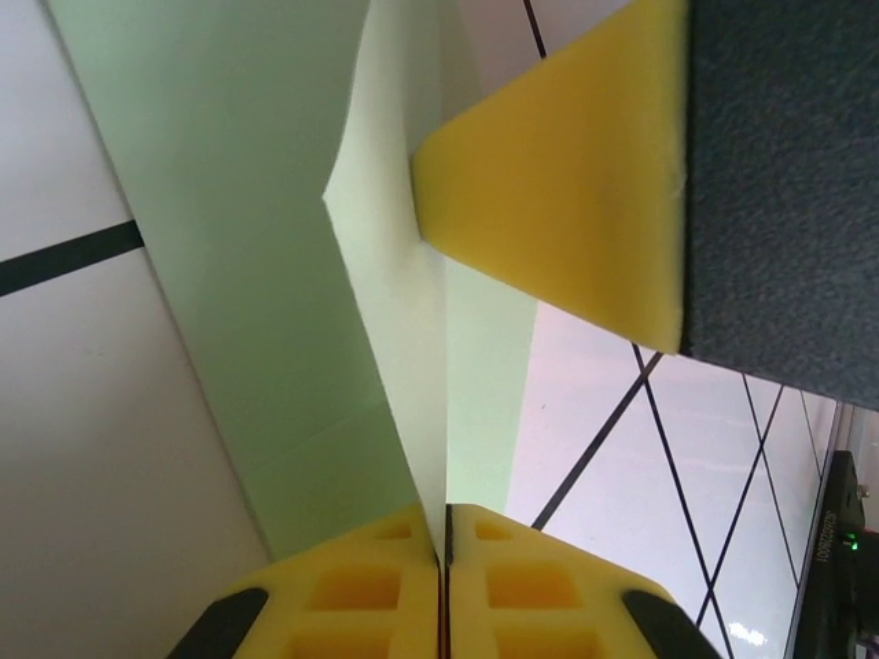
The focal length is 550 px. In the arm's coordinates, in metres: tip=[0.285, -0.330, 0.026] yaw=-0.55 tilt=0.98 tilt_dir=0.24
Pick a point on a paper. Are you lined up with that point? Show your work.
Paper: pixel (394, 273)
Going straight down, the gripper lands at: (379, 518)
Error right in the image ~ -0.024 m, after correcting for the viewing angle (in raw pixels, the point is right of the landing spot)
Error up in the image ~ 0.038 m
Image right, in the arm's axes = (cos(yaw), sin(yaw)) = (cos(-0.55), sin(-0.55)) = (0.853, -0.523)
Image up, in the arm's axes = (-sin(yaw), cos(yaw)) = (0.523, 0.853)
Move = error right * image right + error up * image up = -0.024 * (0.853, -0.523) + 0.038 * (0.523, 0.853) = (-0.001, 0.045) m
Goal = tip + move = (0.285, -0.330) + (-0.001, 0.045) = (0.284, -0.285) m
Distance to move = sqrt((-0.001)**2 + 0.045**2) = 0.045 m
Lined up (within 0.02 m)? 0.045 >= 0.02, so no
